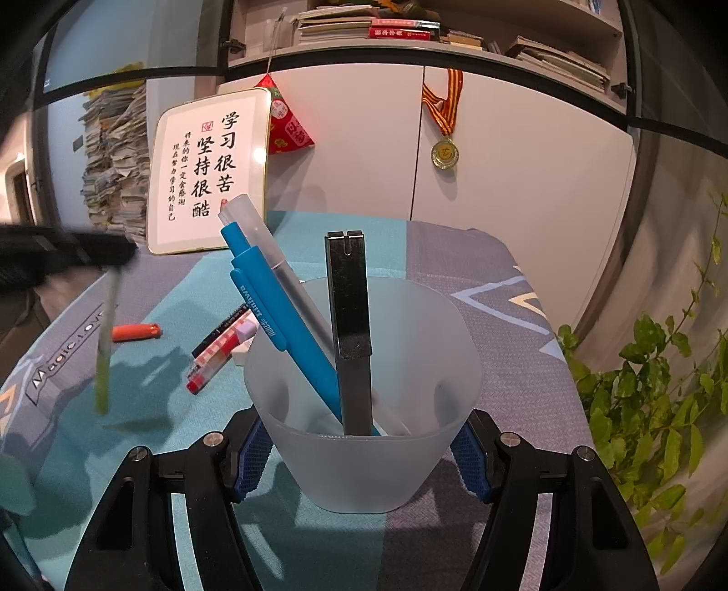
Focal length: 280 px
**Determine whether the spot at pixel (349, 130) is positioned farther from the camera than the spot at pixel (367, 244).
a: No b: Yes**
b: Yes

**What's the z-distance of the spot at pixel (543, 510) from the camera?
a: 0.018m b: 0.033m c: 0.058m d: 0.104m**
d: 0.104m

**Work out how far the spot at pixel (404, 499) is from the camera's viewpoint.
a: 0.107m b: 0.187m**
a: 0.107m

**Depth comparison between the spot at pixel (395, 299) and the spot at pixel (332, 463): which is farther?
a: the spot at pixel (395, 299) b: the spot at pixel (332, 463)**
a: the spot at pixel (395, 299)

